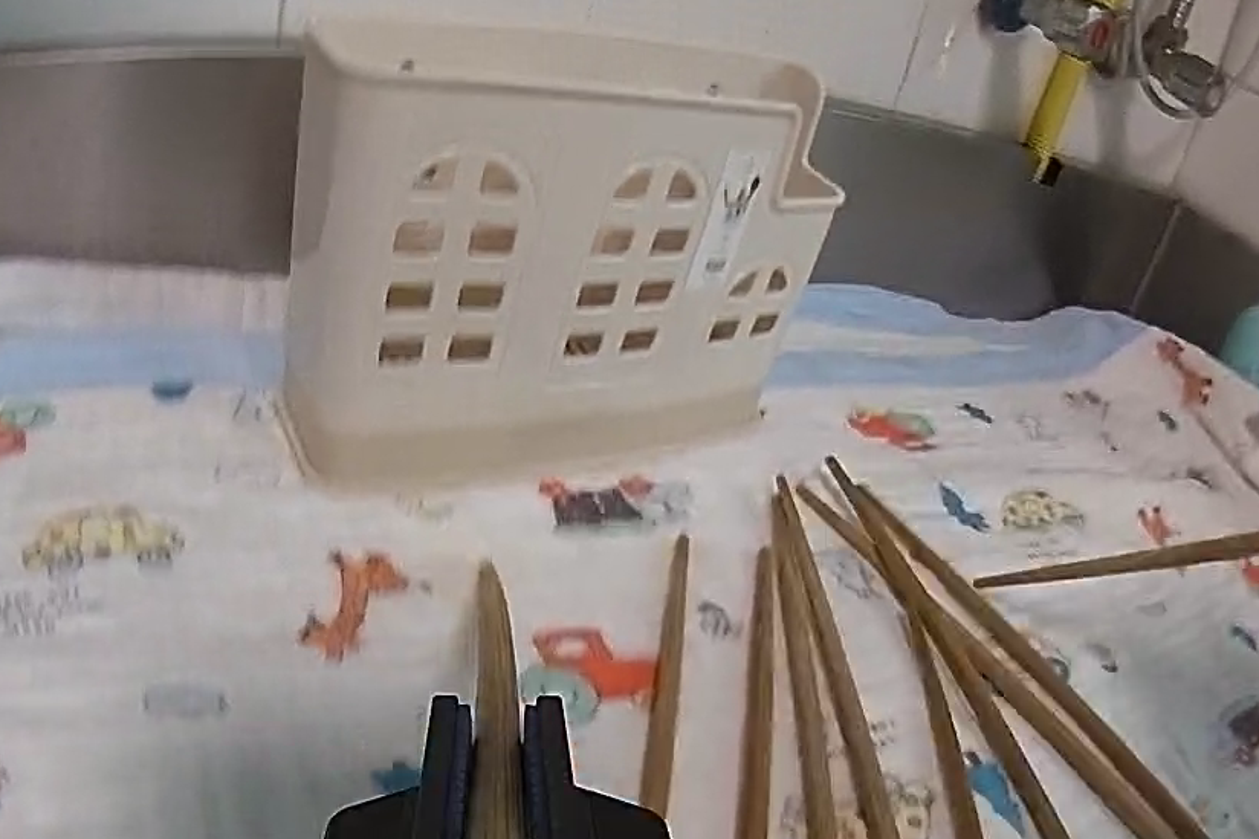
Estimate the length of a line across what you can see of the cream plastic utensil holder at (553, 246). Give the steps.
Physical size ≈ 15.3 cm
Opposite edges: (552, 465), (578, 35)
Apparent size = sqrt((578 - 552)^2 + (465 - 35)^2) = 431 px
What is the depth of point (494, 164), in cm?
25.1
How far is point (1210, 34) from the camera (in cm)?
48.5
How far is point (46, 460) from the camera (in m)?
0.29
